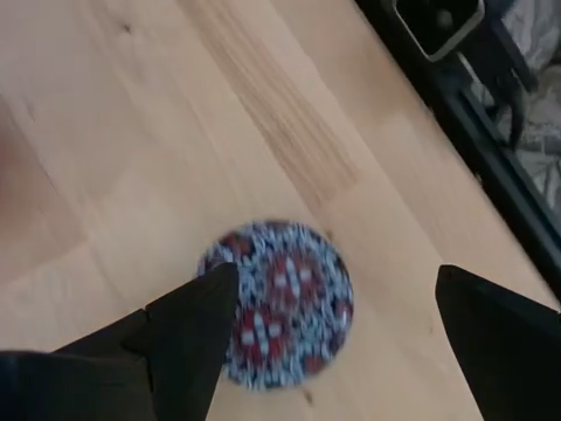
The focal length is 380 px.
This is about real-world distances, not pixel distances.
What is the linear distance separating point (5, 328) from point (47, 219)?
47mm

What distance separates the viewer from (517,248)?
205mm

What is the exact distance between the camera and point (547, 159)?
0.54 m

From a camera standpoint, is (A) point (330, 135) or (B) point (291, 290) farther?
(A) point (330, 135)

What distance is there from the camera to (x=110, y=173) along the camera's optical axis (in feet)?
0.59

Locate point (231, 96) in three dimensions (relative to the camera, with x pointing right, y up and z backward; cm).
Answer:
(-2.5, 5.9, -19.8)

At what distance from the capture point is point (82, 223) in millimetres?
174

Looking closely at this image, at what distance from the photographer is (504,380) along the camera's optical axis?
0.07 meters

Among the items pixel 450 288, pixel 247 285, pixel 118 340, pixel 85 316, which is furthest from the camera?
pixel 85 316

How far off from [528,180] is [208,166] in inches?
7.08

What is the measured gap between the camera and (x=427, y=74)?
0.21m

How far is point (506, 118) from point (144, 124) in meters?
0.20

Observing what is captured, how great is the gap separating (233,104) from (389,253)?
111mm

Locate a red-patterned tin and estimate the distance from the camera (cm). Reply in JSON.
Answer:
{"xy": [279, 301], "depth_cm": 13.6}

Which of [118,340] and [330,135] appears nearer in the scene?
[118,340]

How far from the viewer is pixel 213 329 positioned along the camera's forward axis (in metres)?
0.09

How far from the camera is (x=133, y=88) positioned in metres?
0.19

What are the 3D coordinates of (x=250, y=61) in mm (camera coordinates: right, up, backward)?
(-16, 80, -204)
